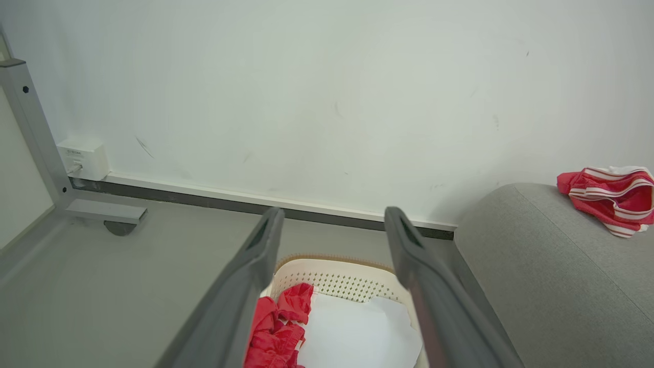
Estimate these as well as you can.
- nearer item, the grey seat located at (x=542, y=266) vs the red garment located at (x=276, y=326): the red garment
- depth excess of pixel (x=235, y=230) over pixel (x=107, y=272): 185 millimeters
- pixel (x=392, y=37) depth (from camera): 532 millimeters
